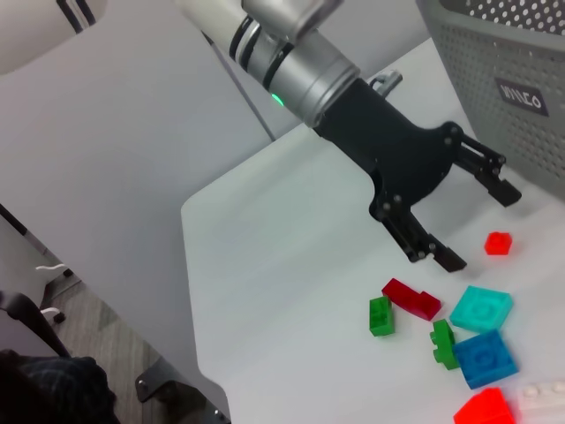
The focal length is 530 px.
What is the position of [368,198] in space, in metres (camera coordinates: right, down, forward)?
(0.087, -0.018, 0.574)

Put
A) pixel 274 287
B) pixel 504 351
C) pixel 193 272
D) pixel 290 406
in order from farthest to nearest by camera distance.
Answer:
1. pixel 193 272
2. pixel 274 287
3. pixel 290 406
4. pixel 504 351

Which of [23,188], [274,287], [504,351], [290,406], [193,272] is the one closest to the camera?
[504,351]

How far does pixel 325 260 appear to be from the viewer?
1.748 ft

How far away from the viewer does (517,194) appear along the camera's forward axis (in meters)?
0.428

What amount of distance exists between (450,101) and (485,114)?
181 mm

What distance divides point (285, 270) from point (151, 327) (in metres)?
0.492

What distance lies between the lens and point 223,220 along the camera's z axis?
2.352ft

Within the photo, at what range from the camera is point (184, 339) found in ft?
3.258

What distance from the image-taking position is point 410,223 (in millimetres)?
398

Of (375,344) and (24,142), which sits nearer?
(375,344)

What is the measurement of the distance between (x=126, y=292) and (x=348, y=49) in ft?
1.761

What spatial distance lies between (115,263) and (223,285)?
349 millimetres

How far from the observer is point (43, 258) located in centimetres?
282.9

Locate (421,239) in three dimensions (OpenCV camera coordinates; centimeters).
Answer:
(10.0, 1.9, 40.2)

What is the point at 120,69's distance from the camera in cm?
74.3

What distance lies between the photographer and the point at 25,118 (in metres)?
0.738

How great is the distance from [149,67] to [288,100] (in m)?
0.423

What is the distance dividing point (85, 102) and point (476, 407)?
642mm

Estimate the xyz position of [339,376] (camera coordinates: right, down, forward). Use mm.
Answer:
(40, 125, 414)

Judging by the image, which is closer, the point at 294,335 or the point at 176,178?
the point at 294,335

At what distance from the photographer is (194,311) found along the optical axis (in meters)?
0.592
